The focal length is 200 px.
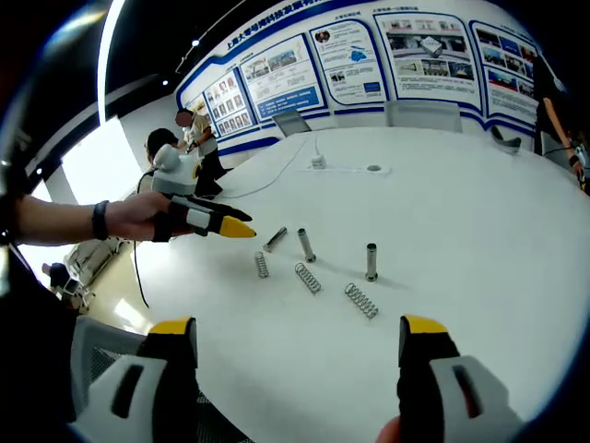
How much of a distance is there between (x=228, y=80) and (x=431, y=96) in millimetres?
2874

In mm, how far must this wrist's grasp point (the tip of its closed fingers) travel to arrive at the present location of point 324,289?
124

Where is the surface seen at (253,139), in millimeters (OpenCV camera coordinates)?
(-746, -1476, 2920)

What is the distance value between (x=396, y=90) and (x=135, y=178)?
4750mm

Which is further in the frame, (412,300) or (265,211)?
(265,211)

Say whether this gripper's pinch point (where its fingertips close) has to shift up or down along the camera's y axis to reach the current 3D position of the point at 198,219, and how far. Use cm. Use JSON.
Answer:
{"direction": "up", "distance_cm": 7.4}

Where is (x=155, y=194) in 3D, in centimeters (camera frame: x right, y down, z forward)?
(-20.5, -4.9, 21.9)

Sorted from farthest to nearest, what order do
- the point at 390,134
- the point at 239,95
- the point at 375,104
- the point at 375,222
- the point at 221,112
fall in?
the point at 221,112
the point at 239,95
the point at 375,104
the point at 390,134
the point at 375,222

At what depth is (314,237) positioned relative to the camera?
332 millimetres

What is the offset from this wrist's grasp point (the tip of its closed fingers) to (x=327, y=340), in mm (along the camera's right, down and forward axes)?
(28, 62, 63)

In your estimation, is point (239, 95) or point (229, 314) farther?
point (239, 95)

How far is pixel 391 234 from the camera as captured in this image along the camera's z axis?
0.933ft

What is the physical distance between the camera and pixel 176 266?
382 millimetres

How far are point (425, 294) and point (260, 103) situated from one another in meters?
2.988

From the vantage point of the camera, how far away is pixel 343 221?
345 millimetres

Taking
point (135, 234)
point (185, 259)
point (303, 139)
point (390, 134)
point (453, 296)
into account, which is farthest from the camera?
point (303, 139)

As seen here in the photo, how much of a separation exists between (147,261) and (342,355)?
22.66 inches

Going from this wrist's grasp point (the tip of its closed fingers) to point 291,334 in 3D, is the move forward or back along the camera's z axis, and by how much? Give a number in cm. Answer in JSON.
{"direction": "forward", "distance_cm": 7.9}

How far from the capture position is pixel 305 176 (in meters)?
0.549

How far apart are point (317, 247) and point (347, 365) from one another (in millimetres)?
188

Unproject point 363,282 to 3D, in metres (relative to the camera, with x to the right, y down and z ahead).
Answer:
(0.084, 0.070, 0.234)

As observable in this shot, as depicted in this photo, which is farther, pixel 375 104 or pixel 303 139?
pixel 375 104

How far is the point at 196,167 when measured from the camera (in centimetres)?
26.1

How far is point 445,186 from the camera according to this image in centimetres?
33.4

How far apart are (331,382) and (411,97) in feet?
7.235

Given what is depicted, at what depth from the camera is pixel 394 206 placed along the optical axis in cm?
33.5

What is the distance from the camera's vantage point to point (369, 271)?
0.227 m
